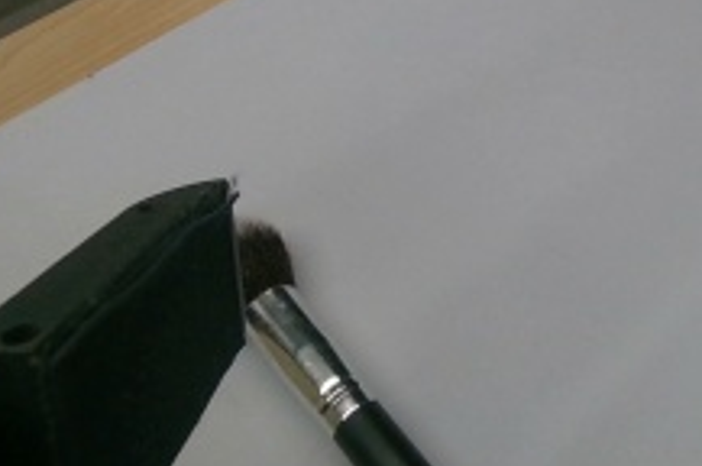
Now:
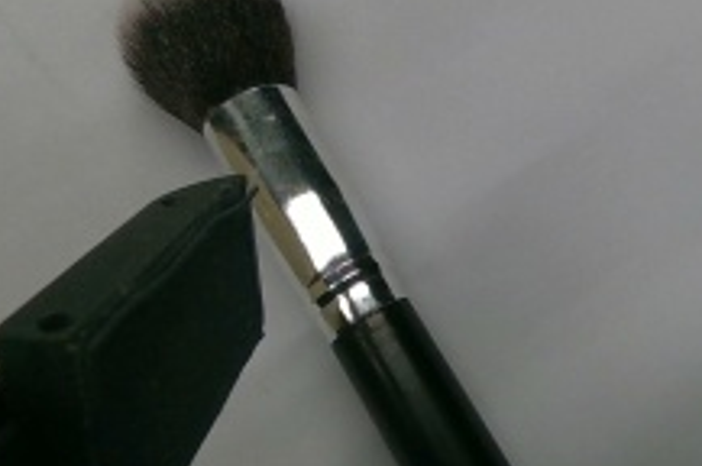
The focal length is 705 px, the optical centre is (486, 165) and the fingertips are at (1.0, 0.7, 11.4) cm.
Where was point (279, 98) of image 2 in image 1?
[285, 293]
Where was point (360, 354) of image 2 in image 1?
[351, 437]
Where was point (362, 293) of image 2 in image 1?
[349, 401]
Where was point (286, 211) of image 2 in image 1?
[296, 358]
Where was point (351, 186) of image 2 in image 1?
[336, 340]
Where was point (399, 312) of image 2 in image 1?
[372, 409]
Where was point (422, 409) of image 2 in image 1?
[393, 464]
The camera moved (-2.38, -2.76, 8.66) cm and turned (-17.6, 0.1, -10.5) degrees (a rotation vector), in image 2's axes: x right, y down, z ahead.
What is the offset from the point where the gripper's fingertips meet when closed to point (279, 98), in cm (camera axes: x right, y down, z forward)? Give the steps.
Match in image 1: (285, 293)
Lens distortion: small
With the camera's turn undone = (285, 293) rotated by (17.6, -0.1, 10.5) degrees = (284, 37)
Parallax in y = 37 - 98 = -61 px
Pixels from centre = 37 - 165 = -128 px
Depth = (focal length * move down - pixels from centre * move ahead) / parallax = (705 * (-2.76) - (-128) * 8.66) / (-61) = (-1945.8 - (-1108.48)) / (-61) = -837.32 / (-61) = 13.7 cm
Right of the camera = (x - centre x) * depth / focal length = (279 - 486) * 13.7 / 705 = -4.0 cm
Down from the camera = (y - centre y) * depth / focal length = (98 - 165) * 13.7 / 705 = -1.3 cm
Offset = (right, down, depth) - fingertips = (-4.0, -1.3, 13.7) - (1.0, 0.7, 11.4) = (-5.0, -2.0, 2.3) cm
Between the fingers? no
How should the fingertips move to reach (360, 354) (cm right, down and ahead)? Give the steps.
Match in image 1: (351, 437)
Lens distortion: small
With the camera's turn undone = (351, 437) rotated by (17.6, -0.1, 10.5) degrees = (333, 182)
Parallax in y = 182 - 354 = -172 px
Pixels from centre = 182 - 165 = 17 px
Depth = (focal length * move down - pixels from centre * move ahead) / parallax = (705 * (-2.76) - 17 * 8.66) / (-172) = (-1945.8 - 147.22) / (-172) = -2093.02 / (-172) = 12.2 cm
Right of the camera = (x - centre x) * depth / focal length = (360 - 486) * 12.2 / 705 = -2.2 cm
Down from the camera = (y - centre y) * depth / focal length = (354 - 165) * 12.2 / 705 = 3.3 cm
Offset = (right, down, depth) - fingertips = (-2.2, 3.3, 12.2) - (1.0, 0.7, 11.4) = (-3.2, 2.6, 0.8) cm
Between the fingers? no
